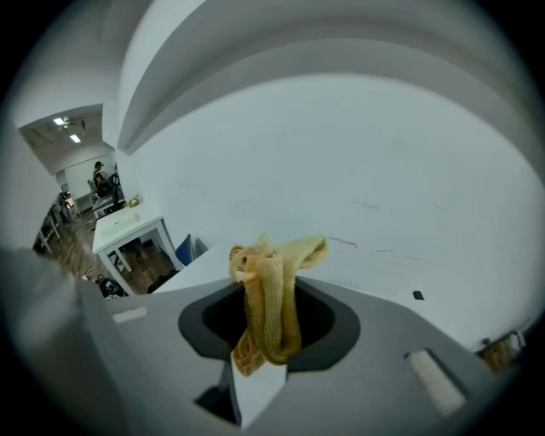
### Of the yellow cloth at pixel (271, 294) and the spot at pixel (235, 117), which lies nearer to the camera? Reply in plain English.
Weighing the yellow cloth at pixel (271, 294) against the spot at pixel (235, 117) for camera distance, the nearer is the yellow cloth at pixel (271, 294).

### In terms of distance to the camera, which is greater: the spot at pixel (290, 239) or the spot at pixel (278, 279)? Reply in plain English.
Between the spot at pixel (290, 239) and the spot at pixel (278, 279), the greater distance from the camera belongs to the spot at pixel (290, 239).

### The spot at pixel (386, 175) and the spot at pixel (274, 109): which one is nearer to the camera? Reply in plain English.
From the camera's viewpoint, the closer of the spot at pixel (386, 175) and the spot at pixel (274, 109) is the spot at pixel (386, 175).

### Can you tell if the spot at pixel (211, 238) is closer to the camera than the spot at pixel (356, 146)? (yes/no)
No.

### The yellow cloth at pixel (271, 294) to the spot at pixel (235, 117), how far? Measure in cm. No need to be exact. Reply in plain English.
The distance separating the yellow cloth at pixel (271, 294) and the spot at pixel (235, 117) is roughly 38 centimetres.

